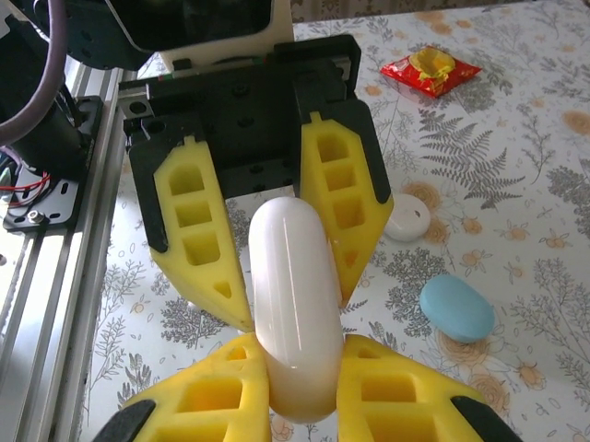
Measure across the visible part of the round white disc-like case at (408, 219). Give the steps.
Actual size ~ 4.6 cm
Endpoints: (403, 241), (415, 197)
Size in the image = sqrt((415 - 403)**2 + (241 - 197)**2) = 46 px
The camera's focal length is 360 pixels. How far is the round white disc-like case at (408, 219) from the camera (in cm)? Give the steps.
Depth = focal length * actual size / size in the image = 360 * 4.6 / 46 = 36.0 cm
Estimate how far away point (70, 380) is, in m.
0.29
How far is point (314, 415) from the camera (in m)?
0.08
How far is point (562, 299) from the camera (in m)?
0.31
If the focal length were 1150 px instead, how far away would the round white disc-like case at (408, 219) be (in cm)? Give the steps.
Depth = focal length * actual size / size in the image = 1150 * 4.6 / 46 = 115.0 cm
